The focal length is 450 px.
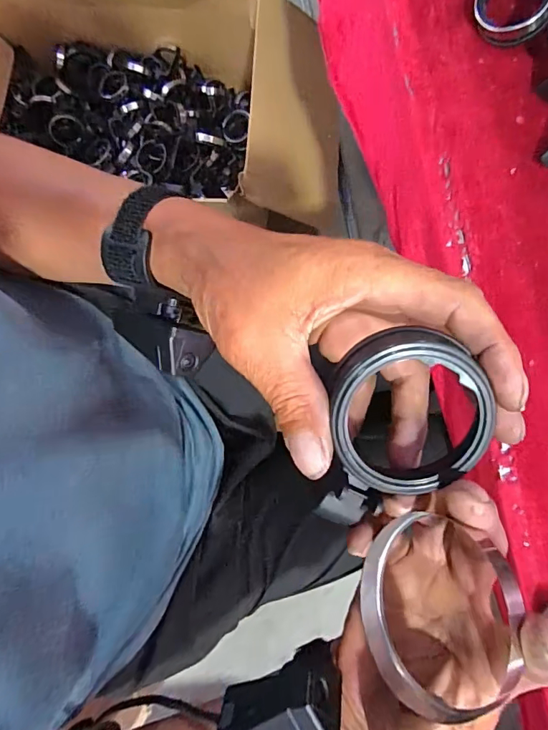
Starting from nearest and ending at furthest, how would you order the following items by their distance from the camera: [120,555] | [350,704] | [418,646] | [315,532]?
[418,646], [350,704], [120,555], [315,532]

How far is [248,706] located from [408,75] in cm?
49.2

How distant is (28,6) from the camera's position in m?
0.97

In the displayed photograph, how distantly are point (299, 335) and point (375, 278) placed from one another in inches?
1.56

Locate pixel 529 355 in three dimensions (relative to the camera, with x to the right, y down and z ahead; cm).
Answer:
(22.4, -0.9, 36.4)

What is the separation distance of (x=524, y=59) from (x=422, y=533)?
45.6 centimetres

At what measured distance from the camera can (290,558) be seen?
0.45 meters

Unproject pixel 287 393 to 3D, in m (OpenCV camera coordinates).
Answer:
(0.007, 0.010, 0.185)

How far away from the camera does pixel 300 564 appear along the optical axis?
1.491 feet

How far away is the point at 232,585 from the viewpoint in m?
0.46

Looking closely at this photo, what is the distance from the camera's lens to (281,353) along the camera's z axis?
184 mm

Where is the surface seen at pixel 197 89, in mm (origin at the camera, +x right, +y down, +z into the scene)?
(-178, -672, 1057)

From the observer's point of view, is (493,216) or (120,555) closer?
(120,555)

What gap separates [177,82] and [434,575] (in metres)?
1.11

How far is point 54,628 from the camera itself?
275 mm

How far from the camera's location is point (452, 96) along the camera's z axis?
385 mm

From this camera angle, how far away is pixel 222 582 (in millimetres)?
457

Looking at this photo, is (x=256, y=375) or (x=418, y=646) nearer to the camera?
(x=256, y=375)

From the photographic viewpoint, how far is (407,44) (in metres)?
0.39

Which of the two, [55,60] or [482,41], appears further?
[55,60]

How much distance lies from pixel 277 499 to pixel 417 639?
0.23m

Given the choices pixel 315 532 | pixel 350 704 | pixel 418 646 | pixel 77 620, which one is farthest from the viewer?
pixel 315 532

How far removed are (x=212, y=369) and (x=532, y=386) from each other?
12.03 inches
